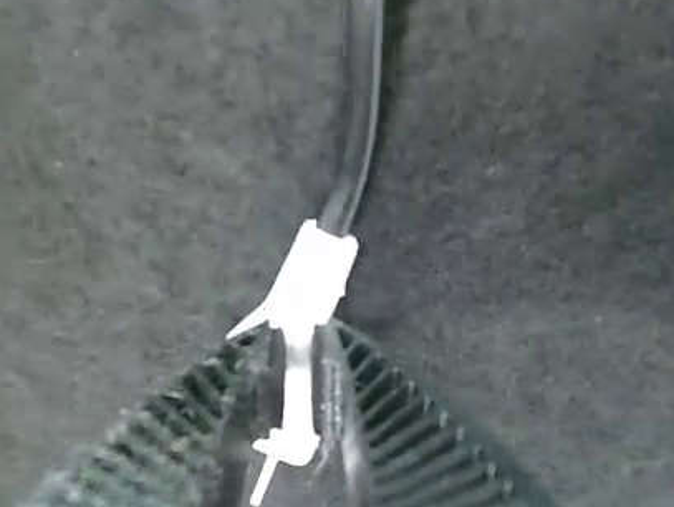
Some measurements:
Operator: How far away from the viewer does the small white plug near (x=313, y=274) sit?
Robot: around 4.7 inches
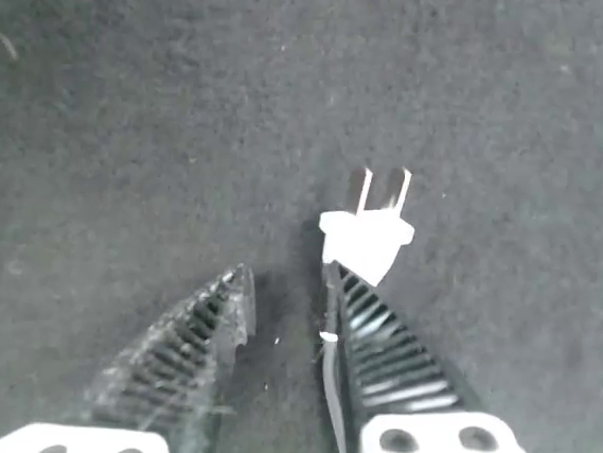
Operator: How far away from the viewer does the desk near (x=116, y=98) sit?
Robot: around 4.4 inches
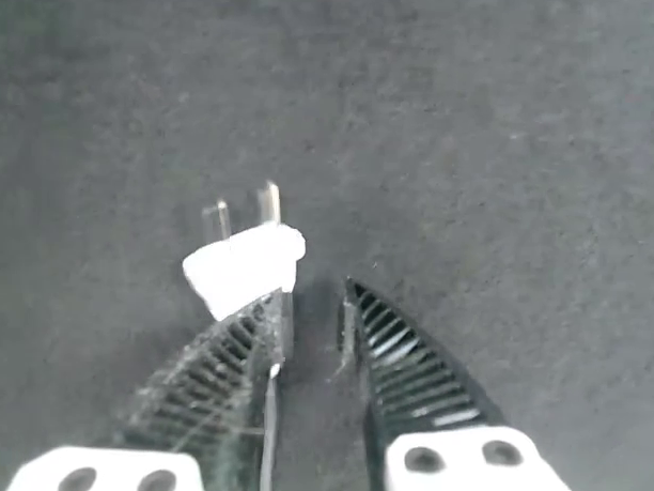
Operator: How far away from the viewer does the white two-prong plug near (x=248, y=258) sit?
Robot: around 4.7 inches
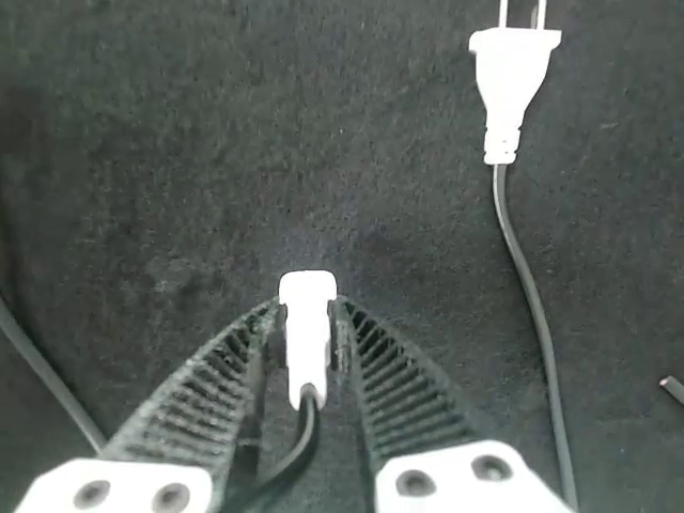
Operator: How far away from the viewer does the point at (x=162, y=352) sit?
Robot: around 6.5 inches
